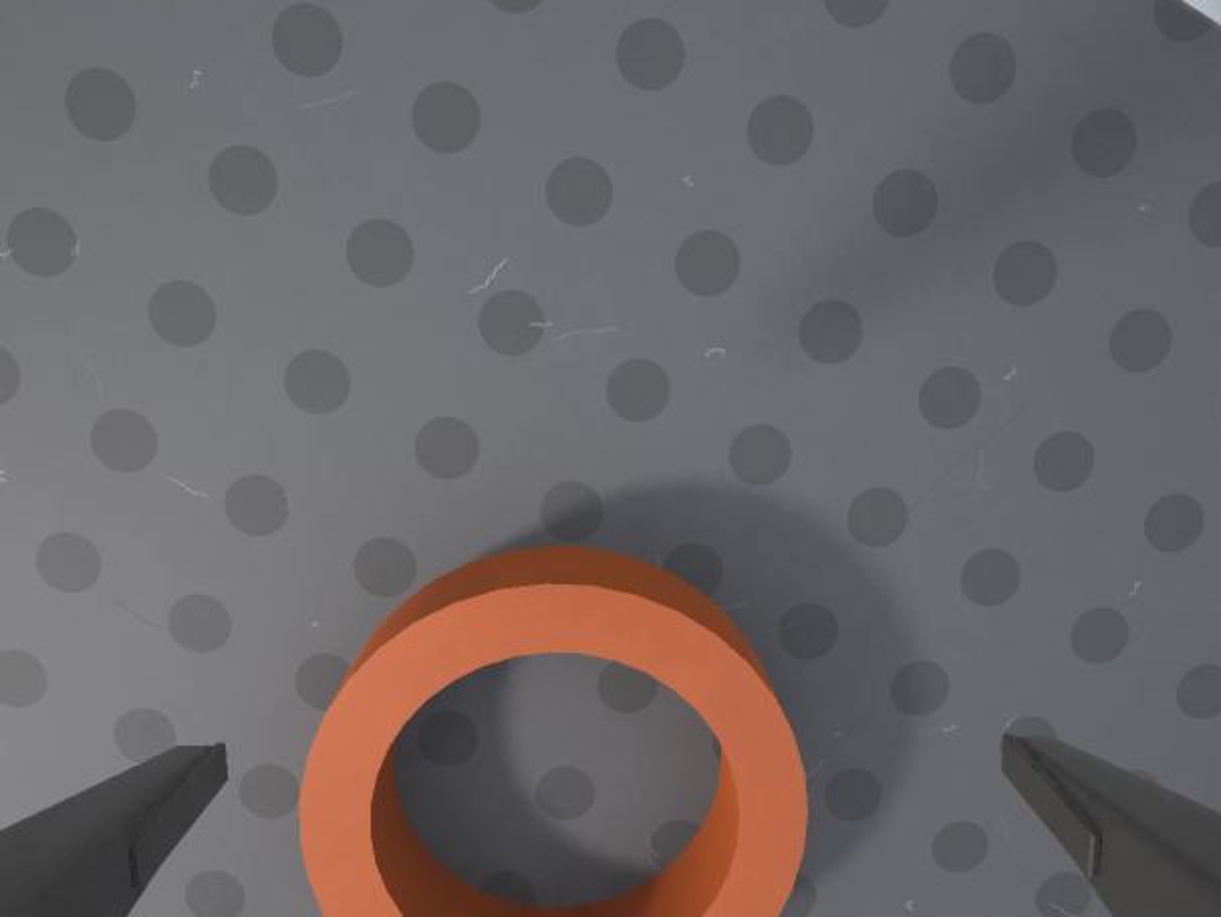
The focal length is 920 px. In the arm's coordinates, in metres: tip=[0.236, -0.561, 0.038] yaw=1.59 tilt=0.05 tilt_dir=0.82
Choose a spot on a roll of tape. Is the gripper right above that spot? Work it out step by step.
Roll of tape: at (532, 617)
Spot straight below the gripper: (603, 606)
Gap right in the picture: about -0.014 m
Gap up in the picture: about -0.002 m
Picture right, in the arm's axes = (cos(yaw), sin(yaw)) = (cos(1.59), sin(1.59)) = (-0.019, 1.000)
Picture up, in the arm's axes = (-sin(yaw), cos(yaw)) = (-1.000, -0.019)
Move = gap right * picture right + gap up * picture up = -0.014 * (-0.019, 1.000) + (-0.002) * (-1.000, -0.019) = (0.002, -0.014) m
Goal = tip + move = (0.236, -0.561) + (0.002, -0.014) = (0.238, -0.575) m
Length of the move = sqrt(0.002^2 + (-0.014)^2) = 0.014 m
Lined up (within 0.02 m)? 0.014 < 0.02, so yes
